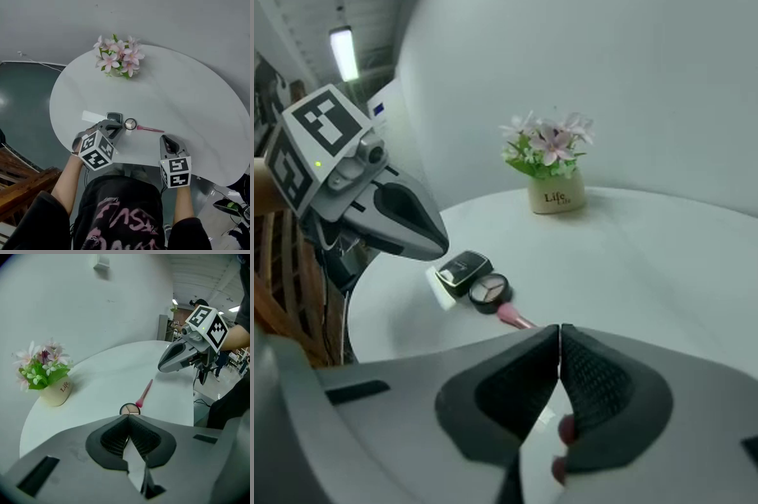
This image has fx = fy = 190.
From the camera's point of view, which is nearer: point (415, 156) or the square compact seen at (464, 270)?
square compact seen at (464, 270)

Do you think point (630, 176) or point (439, 106) is closer to the camera?
point (630, 176)

Point (449, 77) — depth in centimeters?
84.3

what depth is point (622, 110) at
Measure in centimeters.
29.7

How far is point (645, 295) from where the picture was taken in centimeters?
16.8

If I'm looking through this camera, how far away is point (573, 86) in centimeters?
35.7

